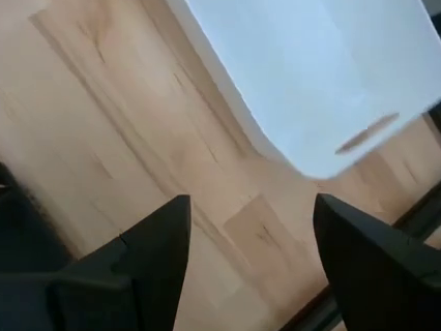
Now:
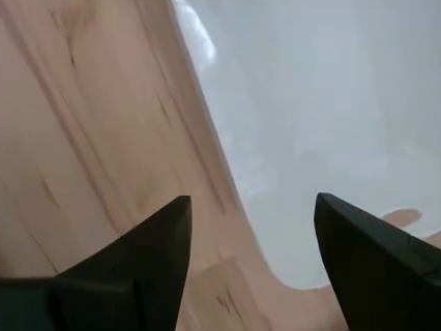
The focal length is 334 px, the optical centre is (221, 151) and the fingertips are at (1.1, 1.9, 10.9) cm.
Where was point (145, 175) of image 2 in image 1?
[176, 139]
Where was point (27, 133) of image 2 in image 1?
[76, 122]
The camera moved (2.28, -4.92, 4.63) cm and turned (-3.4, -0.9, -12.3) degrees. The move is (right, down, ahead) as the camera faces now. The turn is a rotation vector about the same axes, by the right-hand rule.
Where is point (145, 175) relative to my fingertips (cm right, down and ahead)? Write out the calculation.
Same point in image 1: (176, 139)
Lens distortion: small
Without the rotation = (176, 139) rotated by (3.4, 0.9, 12.3) degrees = (187, 110)
Parallax in y = 110 - 175 = -65 px
Pixels from centre = 110 - 151 = -41 px
Depth = (focal length × move down - pixels from centre × move ahead) / parallax = (334 × (-4.92) - (-41) × 4.63) / (-65) = (-1643.28 - (-189.83)) / (-65) = -1453.45 / (-65) = 22.4 cm
Right of the camera = (x - centre x) × depth / focal length = (145 - 221) × 22.4 / 334 = -5.1 cm
Down from the camera = (y - centre y) × depth / focal length = (175 - 151) × 22.4 / 334 = 1.6 cm
From the fingertips = (right, down, depth) - fingertips = (-5.1, 1.6, 22.4) - (1.1, 1.9, 10.9) = (-6.2, -0.3, 11.5) cm
Would closing now pinch that exact spot? no
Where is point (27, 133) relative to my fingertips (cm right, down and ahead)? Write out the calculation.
Same point in image 1: (76, 122)
Lens distortion: small
Without the rotation = (76, 122) rotated by (3.4, 0.9, 12.3) degrees = (92, 72)
Parallax in x = 92 - 27 = 65 px
Pixels from centre = 92 - 221 = -129 px
Depth = (focal length × move right - pixels from centre × move ahead) / parallax = (334 × 2.28 - (-129) × 4.63) / 65 = (761.52 - (-597.27)) / 65 = 1358.79 / 65 = 20.9 cm
Right of the camera = (x - centre x) × depth / focal length = (27 - 221) × 20.9 / 334 = -12.1 cm
Down from the camera = (y - centre y) × depth / focal length = (133 - 151) × 20.9 / 334 = -1.1 cm
From the fingertips = (right, down, depth) - fingertips = (-12.1, -1.1, 20.9) - (1.1, 1.9, 10.9) = (-13.2, -3.0, 10.0) cm
Would closing now pinch that exact spot? no
